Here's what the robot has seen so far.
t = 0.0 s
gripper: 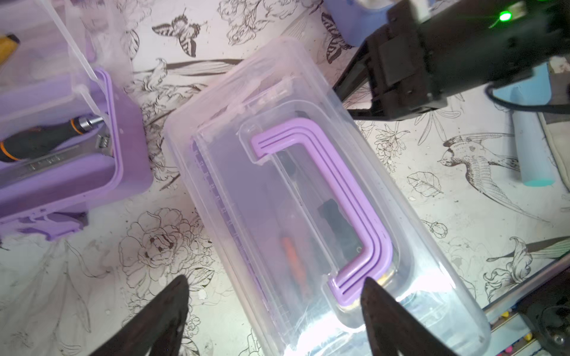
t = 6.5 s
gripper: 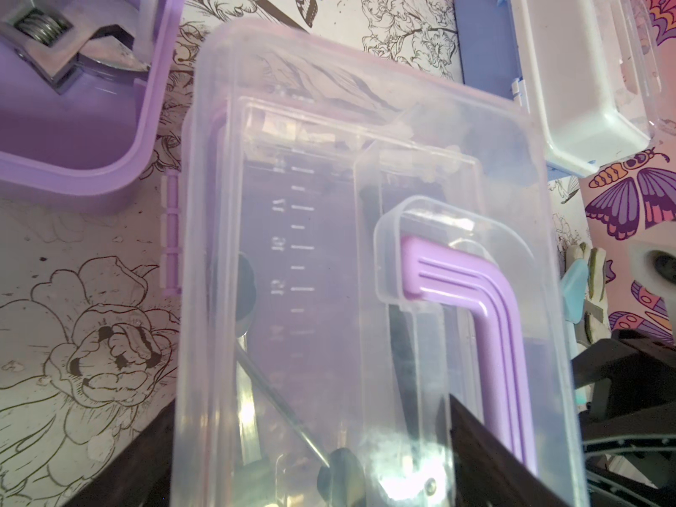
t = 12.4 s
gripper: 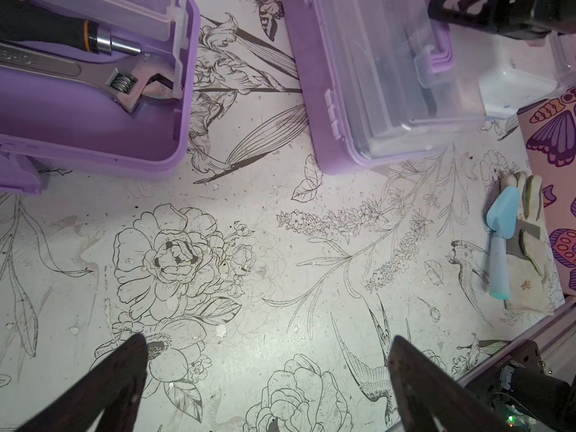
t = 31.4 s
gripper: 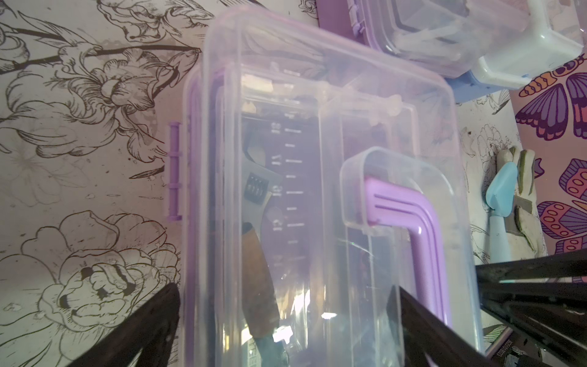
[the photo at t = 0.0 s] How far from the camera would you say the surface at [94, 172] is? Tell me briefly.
The camera is 30.4 centimetres from the surface at [94, 172].
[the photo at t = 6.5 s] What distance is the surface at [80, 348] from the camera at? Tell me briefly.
Its depth is about 14.2 centimetres.
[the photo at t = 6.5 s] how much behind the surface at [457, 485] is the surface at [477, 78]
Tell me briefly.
29.0 centimetres behind.
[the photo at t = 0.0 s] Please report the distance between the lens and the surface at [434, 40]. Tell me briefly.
14.1 centimetres or so.
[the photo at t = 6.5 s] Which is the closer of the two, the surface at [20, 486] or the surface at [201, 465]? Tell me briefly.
the surface at [201, 465]
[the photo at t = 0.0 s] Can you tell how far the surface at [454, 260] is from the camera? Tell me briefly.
Around 26.6 centimetres.
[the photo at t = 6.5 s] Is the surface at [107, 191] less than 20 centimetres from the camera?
Yes.
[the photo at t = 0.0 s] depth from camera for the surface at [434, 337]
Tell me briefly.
It's 6.1 centimetres away.
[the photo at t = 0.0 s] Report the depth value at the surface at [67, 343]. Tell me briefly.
Approximately 26.2 centimetres.
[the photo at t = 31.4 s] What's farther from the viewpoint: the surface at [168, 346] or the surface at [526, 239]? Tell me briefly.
It would be the surface at [526, 239].
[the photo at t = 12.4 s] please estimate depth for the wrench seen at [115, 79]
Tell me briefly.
Looks like 22.7 centimetres.
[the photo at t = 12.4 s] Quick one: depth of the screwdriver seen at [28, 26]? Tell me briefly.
Roughly 18.1 centimetres.
